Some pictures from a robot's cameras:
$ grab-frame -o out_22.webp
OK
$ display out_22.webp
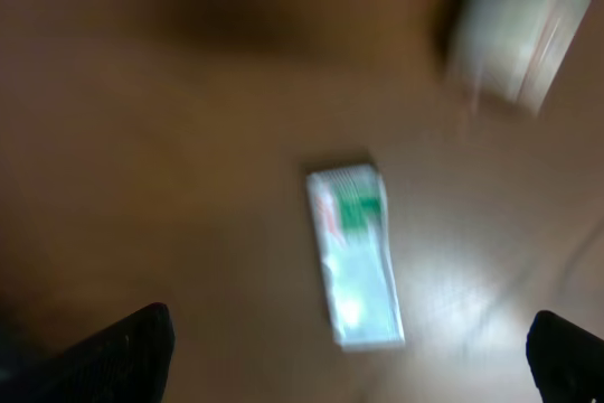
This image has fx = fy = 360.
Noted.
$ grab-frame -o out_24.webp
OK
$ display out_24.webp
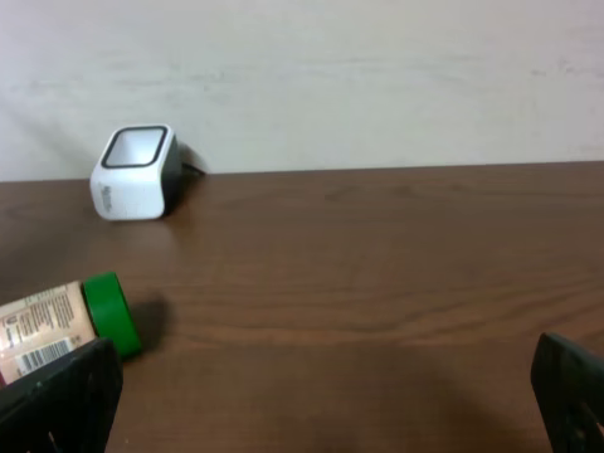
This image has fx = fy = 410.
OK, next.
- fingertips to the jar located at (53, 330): 24.1 cm
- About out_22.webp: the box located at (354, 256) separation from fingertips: 18.5 cm
